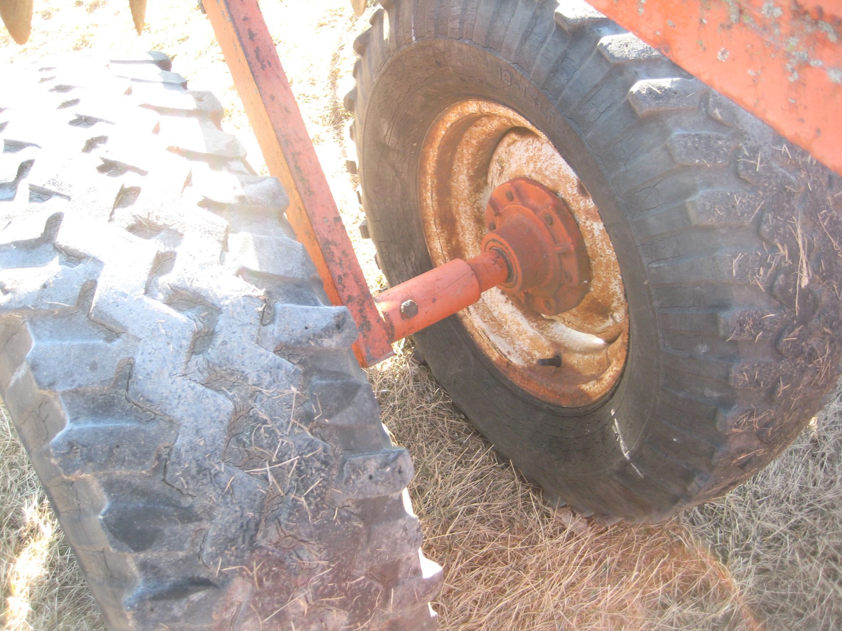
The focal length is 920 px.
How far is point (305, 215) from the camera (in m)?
1.00
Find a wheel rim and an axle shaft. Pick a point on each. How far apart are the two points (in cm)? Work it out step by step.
Wheel rim: pixel (497, 314), depth ≈ 132.8 cm
Axle shaft: pixel (440, 292), depth ≈ 110.7 cm
Difference across the image ≈ 9.2 cm
Depth difference = 132.8 - 110.7 = 22.1 cm
Straight-line distance = sqrt(difference across the image^2 + depth difference^2) = sqrt(9.2^2 + 22.1^2) = 23.9 cm
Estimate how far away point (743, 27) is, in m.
0.67
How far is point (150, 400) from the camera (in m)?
0.82
